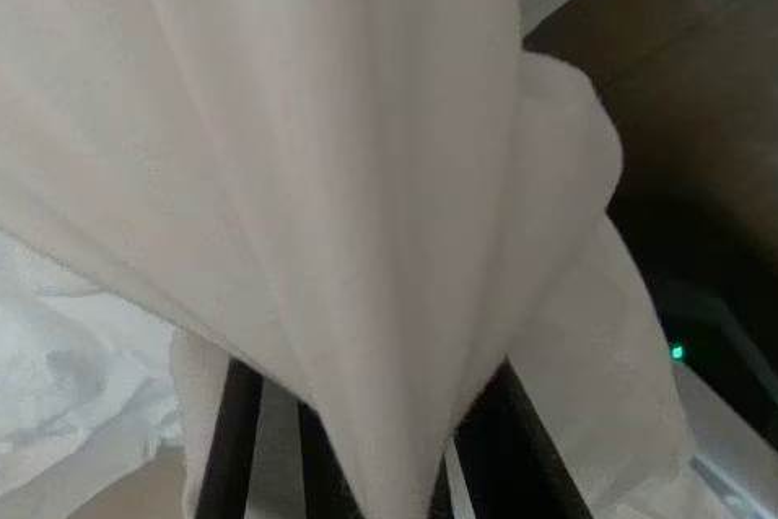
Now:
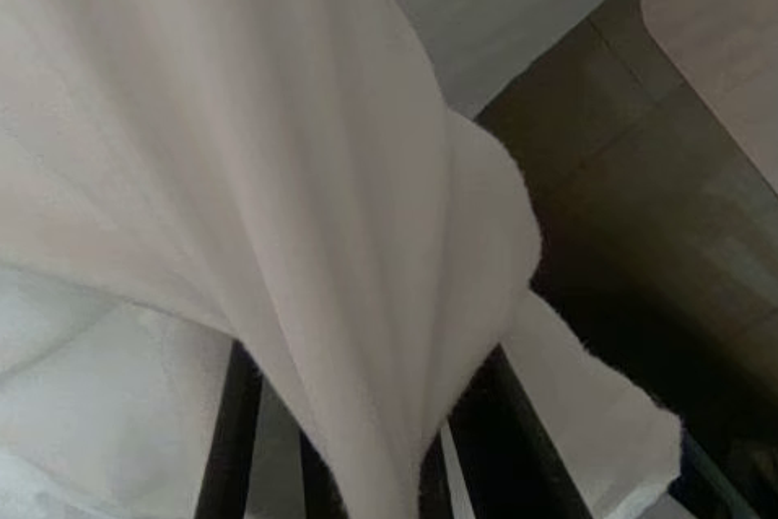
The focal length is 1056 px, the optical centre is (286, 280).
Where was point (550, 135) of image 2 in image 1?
[611, 29]
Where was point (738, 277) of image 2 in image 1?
out of view
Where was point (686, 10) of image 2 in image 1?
out of view
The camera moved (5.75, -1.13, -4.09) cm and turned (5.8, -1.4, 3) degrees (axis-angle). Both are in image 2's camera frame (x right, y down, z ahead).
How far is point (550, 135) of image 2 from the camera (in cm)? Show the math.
Same point in image 1: (611, 29)
Lens distortion: small
Without the rotation = (611, 29) rotated by (-5.8, 1.4, -3) degrees = (622, 121)
Parallax in x = 622 − 550 = 72 px
Pixels from centre = 622 − 286 = 336 px
Depth = (focal length × move right − pixels from centre × move ahead) / parallax = (1056 × 5.75 − 336 × (-4.09)) / 72 = (6072 − (-1374.24)) / 72 = 7446.24 / 72 = 103.4 cm
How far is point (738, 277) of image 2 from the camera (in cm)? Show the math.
Same point in image 1: out of view, so can't triangulate
Estimated depth ≈ 94.9 cm
